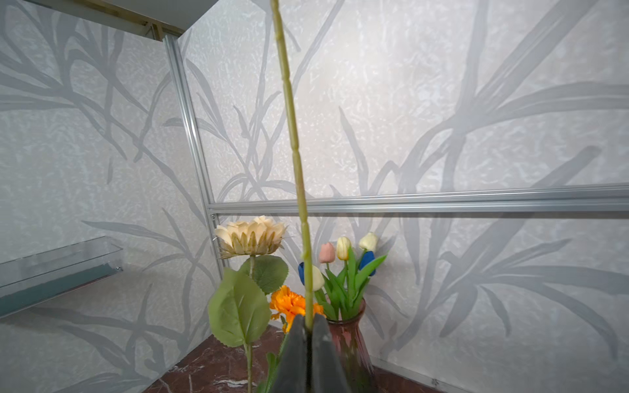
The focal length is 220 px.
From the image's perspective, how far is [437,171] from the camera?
16.76 inches

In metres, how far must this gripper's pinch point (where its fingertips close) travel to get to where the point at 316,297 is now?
0.354

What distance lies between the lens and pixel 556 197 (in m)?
0.319

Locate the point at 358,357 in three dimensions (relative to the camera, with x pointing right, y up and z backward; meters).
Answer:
(0.104, -0.296, -0.438)

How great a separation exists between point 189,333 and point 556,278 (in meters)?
0.978

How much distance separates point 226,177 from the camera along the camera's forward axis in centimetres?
77.4

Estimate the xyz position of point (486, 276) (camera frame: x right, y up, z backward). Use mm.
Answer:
(341, -139, -419)

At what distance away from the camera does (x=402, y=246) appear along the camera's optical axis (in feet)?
1.624

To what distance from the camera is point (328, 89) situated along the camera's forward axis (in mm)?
508

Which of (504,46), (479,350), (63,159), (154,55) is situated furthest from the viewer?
(154,55)

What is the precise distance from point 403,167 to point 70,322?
0.866 meters

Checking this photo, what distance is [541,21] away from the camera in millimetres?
316

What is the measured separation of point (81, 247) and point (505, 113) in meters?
0.949

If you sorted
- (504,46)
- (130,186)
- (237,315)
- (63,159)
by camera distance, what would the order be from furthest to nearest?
(130,186) → (63,159) → (504,46) → (237,315)

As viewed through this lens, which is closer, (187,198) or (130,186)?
(130,186)

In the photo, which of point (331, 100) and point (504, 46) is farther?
point (331, 100)

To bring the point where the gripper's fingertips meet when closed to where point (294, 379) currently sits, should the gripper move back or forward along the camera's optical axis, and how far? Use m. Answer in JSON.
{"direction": "back", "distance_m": 0.033}

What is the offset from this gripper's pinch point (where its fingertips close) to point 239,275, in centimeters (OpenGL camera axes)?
(-7.3, -3.0, -15.1)

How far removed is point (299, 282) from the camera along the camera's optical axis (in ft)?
2.268

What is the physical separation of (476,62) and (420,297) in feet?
1.442

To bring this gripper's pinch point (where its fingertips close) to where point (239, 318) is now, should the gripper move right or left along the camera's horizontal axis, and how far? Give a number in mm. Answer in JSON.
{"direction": "left", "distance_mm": 74}

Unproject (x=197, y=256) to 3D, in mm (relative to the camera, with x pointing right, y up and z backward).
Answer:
(-399, -202, -813)

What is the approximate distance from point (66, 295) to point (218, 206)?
41.8 centimetres

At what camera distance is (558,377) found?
38.9cm

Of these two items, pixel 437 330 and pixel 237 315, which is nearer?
pixel 237 315

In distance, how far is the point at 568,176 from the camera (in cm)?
33.4

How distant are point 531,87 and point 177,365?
100.8cm
